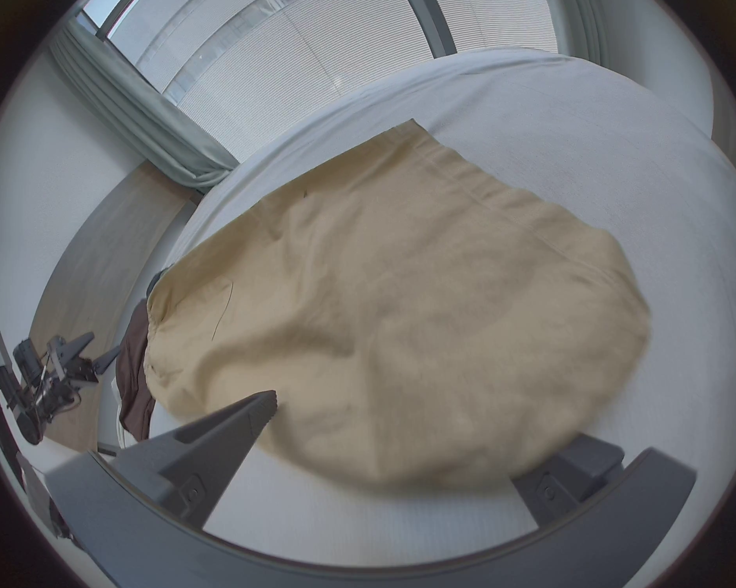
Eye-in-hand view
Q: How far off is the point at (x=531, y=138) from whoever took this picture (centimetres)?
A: Close to 12.0 cm.
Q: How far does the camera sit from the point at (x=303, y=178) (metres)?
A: Looks like 0.191 m.
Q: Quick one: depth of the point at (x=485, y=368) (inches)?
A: It's 3.1 in away.
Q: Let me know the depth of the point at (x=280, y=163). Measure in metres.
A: Roughly 0.397 m from the viewpoint.
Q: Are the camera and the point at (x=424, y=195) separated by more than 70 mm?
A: yes
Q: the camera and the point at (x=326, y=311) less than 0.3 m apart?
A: yes
